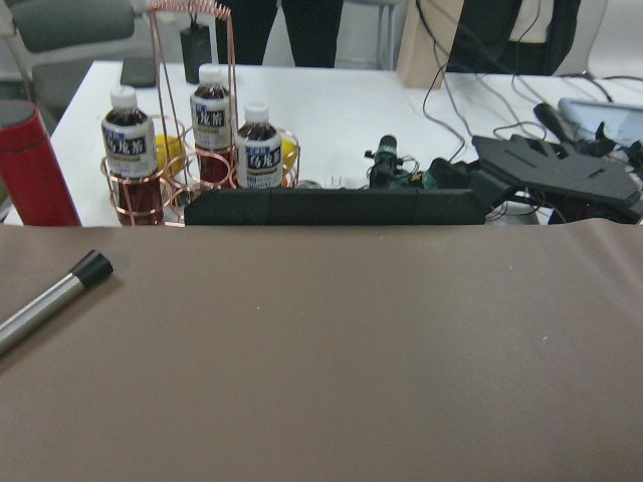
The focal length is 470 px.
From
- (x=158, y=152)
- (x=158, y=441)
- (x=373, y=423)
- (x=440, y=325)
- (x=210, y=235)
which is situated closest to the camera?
(x=158, y=441)

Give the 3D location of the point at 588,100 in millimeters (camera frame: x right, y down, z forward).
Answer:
(634, -341, 1110)

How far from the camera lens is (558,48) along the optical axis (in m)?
1.392

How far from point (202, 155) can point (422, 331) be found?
0.412m

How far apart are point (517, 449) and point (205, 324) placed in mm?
315

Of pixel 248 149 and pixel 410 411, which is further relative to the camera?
pixel 248 149

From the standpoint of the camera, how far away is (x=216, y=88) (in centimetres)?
64.2

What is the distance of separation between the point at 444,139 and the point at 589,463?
69.6cm

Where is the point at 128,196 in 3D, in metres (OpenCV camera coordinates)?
(-0.259, -0.063, 0.624)

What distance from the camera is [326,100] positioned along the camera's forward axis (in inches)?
41.37

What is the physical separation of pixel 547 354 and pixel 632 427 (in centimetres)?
9.5

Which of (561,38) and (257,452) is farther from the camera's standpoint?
(561,38)

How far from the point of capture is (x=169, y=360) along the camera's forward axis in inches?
17.43

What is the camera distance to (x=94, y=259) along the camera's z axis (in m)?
0.490

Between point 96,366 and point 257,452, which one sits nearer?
point 257,452

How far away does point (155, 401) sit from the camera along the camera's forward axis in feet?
1.358

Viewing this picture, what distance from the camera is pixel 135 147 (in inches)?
23.39

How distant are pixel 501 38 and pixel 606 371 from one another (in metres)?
1.127

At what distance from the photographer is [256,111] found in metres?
0.574

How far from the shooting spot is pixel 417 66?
109.1 cm

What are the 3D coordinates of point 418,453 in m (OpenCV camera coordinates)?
(0.083, 0.181, 0.403)

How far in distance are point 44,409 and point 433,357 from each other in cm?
35.9

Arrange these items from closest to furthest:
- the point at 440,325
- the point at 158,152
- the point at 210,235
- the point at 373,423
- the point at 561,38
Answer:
the point at 373,423, the point at 440,325, the point at 210,235, the point at 158,152, the point at 561,38
